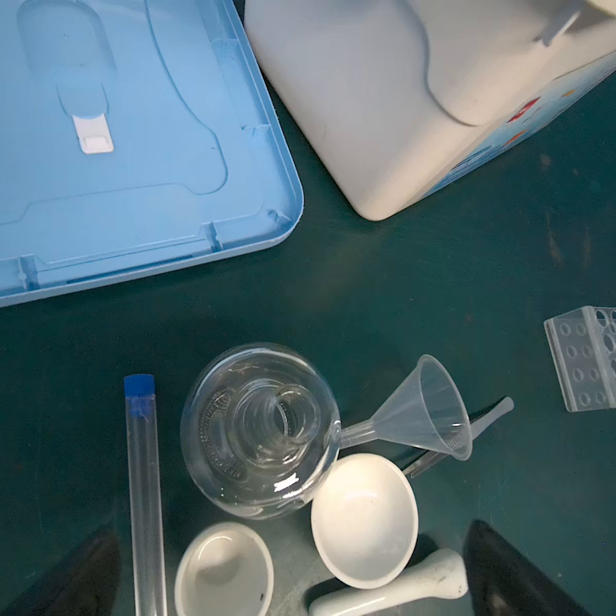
If only the gripper can be moved, which way, left or right, should it go in the camera image to line up with the blue lid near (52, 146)?
Left
When laying out callouts, which side of the blue lid, right or left, is nearer the gripper?
Right
If paint floods the photo upward from the bottom, does the blue lid stay clear of it longer than the blue cap near (137, 383)?
Yes
